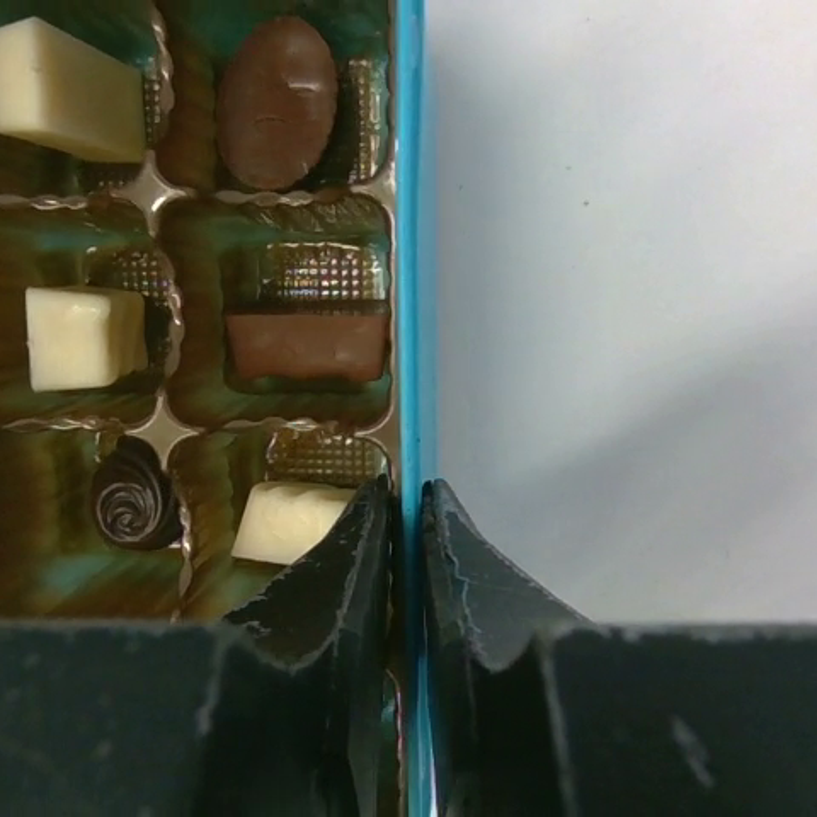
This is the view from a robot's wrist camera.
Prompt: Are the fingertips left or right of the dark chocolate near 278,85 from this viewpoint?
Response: right

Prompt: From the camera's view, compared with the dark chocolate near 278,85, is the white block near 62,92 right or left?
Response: left

